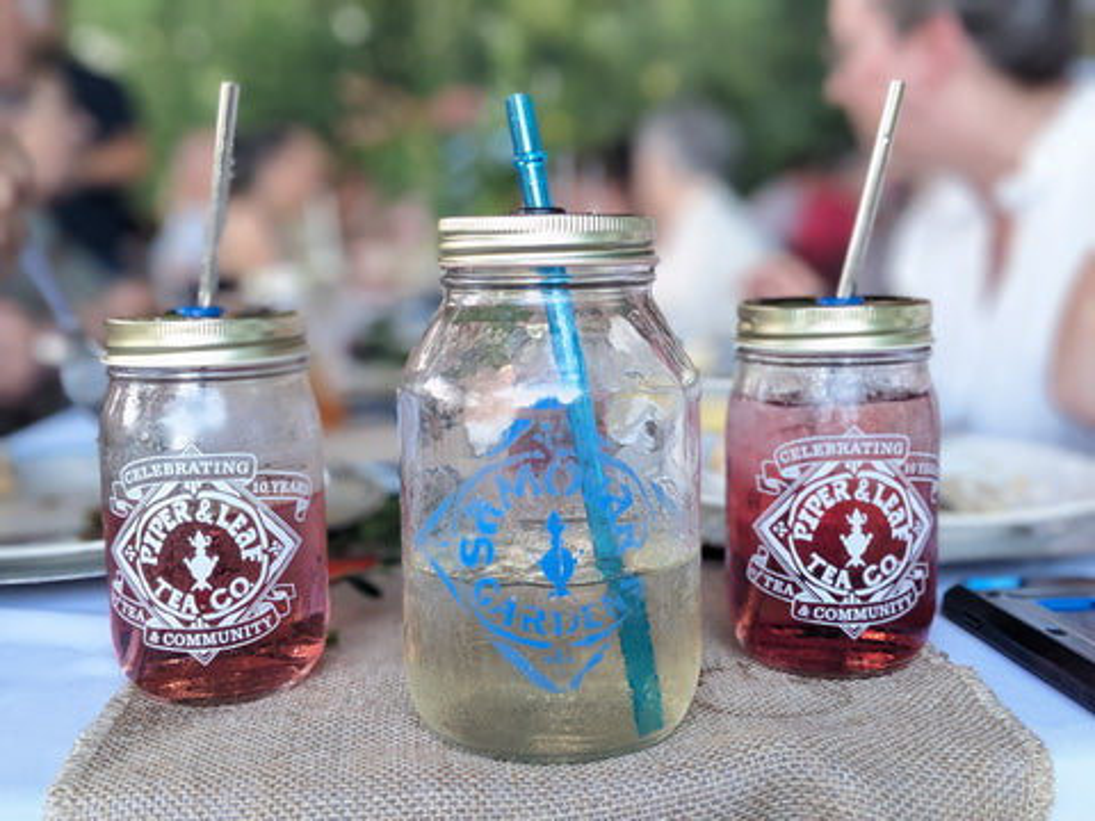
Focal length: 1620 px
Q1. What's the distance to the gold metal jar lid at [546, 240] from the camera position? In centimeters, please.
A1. 50.9 cm

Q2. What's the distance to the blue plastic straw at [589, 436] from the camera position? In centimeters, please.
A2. 52.0 cm

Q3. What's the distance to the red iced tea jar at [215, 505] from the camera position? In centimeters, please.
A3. 55.7 cm

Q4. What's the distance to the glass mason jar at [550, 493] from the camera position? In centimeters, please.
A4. 52.0 cm

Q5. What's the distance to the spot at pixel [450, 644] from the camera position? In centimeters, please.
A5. 53.3 cm

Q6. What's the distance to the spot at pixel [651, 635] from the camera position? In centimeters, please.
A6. 53.0 cm

